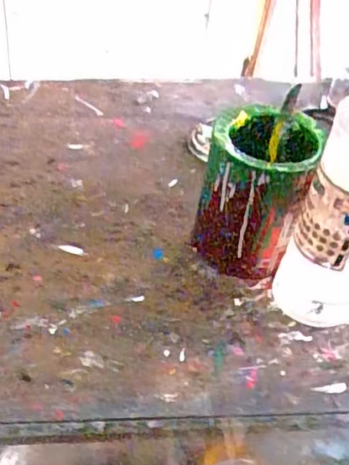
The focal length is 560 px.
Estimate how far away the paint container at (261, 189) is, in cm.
57.5
